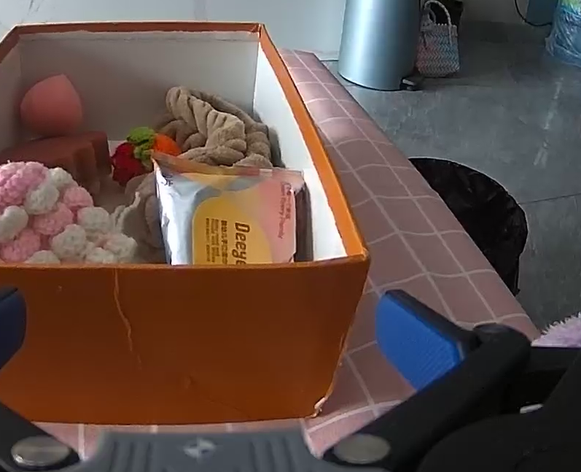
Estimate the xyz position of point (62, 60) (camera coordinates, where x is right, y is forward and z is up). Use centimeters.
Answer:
(-18.8, 40.8, 14.4)

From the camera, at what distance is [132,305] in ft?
0.677

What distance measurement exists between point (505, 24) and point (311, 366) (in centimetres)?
239.7

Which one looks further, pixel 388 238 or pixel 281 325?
pixel 388 238

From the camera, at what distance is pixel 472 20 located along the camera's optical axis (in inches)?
84.11

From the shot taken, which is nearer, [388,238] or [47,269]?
[47,269]

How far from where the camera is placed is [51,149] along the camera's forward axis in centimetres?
35.0

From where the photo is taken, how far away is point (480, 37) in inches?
84.15

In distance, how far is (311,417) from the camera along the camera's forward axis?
10.99 inches

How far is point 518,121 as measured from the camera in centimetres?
156.9

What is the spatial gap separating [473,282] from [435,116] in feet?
4.059

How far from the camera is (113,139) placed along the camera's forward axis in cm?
46.6

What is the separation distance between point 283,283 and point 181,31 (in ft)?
0.942

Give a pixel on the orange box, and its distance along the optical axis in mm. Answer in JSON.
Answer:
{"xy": [132, 329], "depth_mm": 215}

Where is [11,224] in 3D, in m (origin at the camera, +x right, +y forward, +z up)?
(-0.132, 0.237, 0.003)

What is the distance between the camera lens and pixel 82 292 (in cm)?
19.8

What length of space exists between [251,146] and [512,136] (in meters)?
1.323

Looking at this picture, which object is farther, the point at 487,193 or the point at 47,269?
the point at 487,193
